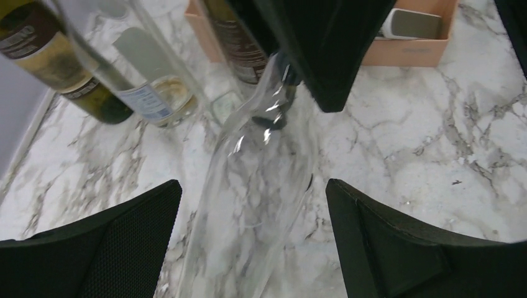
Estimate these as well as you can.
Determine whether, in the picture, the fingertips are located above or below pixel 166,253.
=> In the picture, the fingertips are above pixel 166,253.
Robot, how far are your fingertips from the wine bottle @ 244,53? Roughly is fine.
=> Distance is 15 centimetres.
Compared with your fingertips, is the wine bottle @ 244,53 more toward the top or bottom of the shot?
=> The wine bottle @ 244,53 is closer to the top edge than the fingertips.
